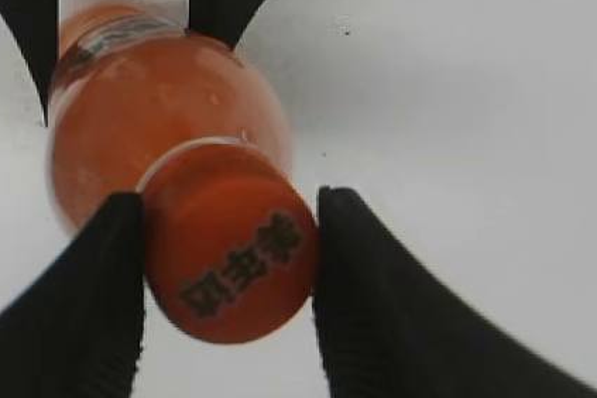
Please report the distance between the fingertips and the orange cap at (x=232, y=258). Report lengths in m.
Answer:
Approx. 0.010 m.
